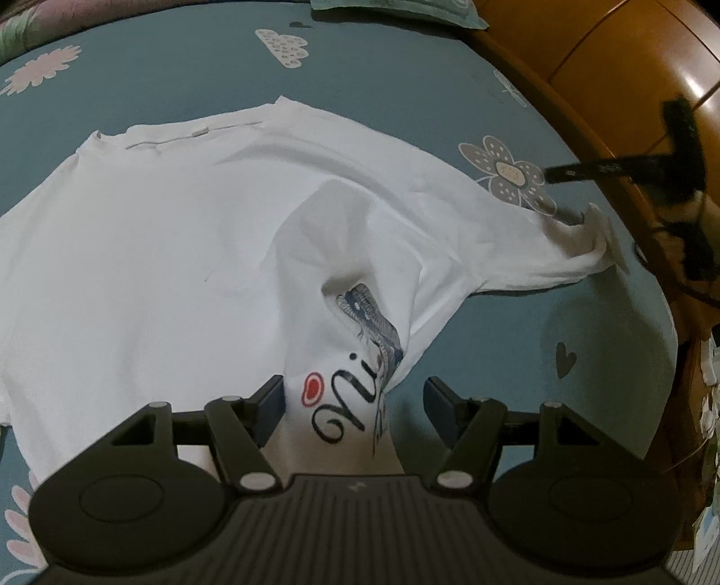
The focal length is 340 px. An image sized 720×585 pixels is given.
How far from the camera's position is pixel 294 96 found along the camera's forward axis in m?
0.317

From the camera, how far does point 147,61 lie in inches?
10.98

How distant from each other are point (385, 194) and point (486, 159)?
0.200 m

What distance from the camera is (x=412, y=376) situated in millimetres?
228

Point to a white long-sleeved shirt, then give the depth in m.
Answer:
(157, 252), 0.201 m

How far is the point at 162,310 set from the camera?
188 mm

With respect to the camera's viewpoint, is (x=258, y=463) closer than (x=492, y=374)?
Yes

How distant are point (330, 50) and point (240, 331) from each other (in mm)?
435

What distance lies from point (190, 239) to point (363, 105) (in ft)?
0.865

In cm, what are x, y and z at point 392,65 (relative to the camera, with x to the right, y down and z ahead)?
(5.5, -37.1, 42.5)

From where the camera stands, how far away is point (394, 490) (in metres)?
0.061

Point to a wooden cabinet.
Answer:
[629, 55]

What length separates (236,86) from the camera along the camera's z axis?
29.7cm

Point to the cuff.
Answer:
[598,238]

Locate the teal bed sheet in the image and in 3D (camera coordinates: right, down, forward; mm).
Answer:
[405,81], at (72, -328, 412)

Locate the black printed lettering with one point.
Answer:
(343, 407)

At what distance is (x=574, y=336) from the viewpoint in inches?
12.15

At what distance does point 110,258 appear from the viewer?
187 mm

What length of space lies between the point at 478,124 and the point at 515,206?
0.182 m

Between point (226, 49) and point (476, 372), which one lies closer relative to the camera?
point (476, 372)

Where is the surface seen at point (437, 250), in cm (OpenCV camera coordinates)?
(6.8, -4.5, 27.3)
